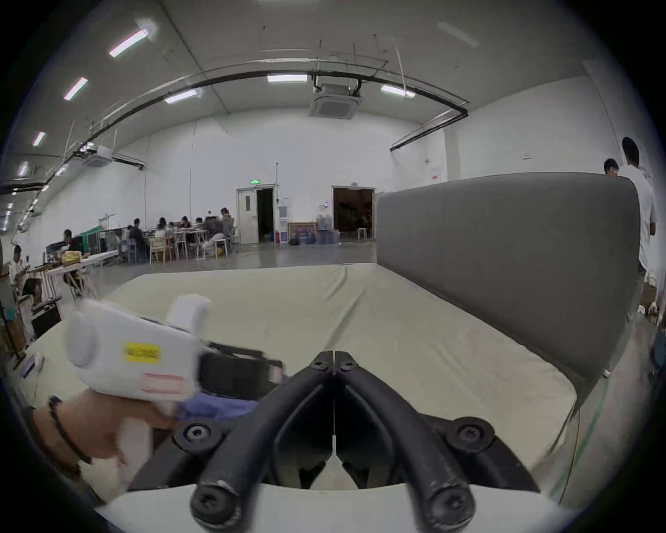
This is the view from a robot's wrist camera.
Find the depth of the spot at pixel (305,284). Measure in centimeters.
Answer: It's roughly 103.3 centimeters from the lens.
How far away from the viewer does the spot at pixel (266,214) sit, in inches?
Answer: Roughly 275.0 inches.
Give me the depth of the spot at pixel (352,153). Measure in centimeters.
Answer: That's 674.0 centimeters.
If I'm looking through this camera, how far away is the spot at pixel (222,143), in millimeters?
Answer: About 5705 millimeters.
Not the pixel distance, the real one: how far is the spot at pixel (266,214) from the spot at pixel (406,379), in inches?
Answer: About 294.0 inches, straight-line.
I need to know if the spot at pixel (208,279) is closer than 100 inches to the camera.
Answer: Yes.
